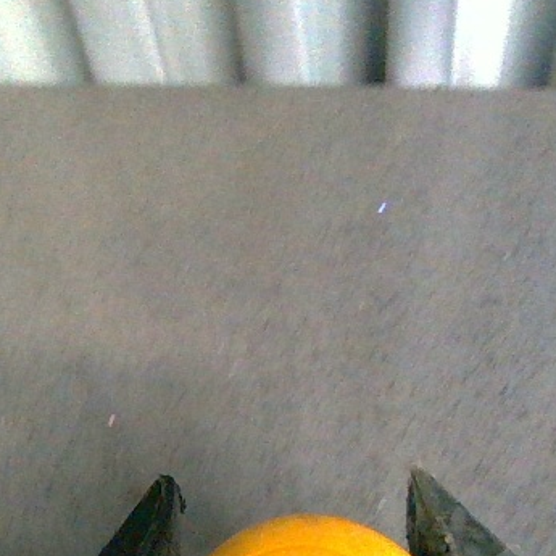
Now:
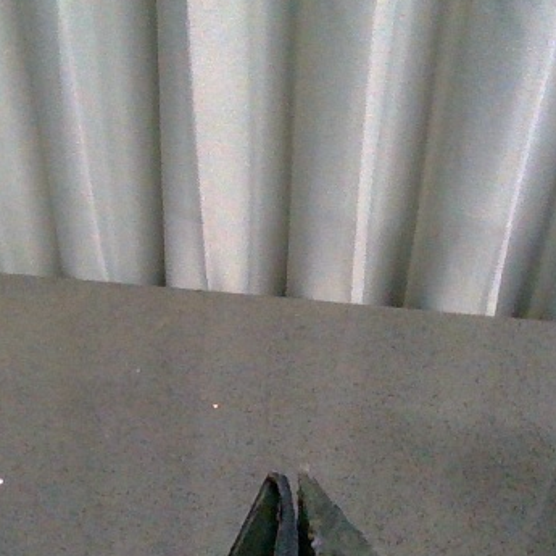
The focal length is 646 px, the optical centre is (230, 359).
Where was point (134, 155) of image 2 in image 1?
out of view
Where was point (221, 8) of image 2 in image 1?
out of view
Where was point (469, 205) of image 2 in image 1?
out of view
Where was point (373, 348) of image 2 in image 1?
out of view
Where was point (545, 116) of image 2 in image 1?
out of view
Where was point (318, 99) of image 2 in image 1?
out of view
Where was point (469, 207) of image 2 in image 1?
out of view
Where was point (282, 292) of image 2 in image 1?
[537, 85]
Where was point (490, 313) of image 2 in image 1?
out of view
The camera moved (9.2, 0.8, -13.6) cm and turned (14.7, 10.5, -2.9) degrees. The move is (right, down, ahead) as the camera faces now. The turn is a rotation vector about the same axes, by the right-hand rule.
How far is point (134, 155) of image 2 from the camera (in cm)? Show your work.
Same point in image 1: out of view, so can't triangulate
Depth ≈ 63.2 cm
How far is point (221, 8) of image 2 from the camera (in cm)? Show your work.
Same point in image 1: out of view, so can't triangulate
Depth ≈ 53.3 cm
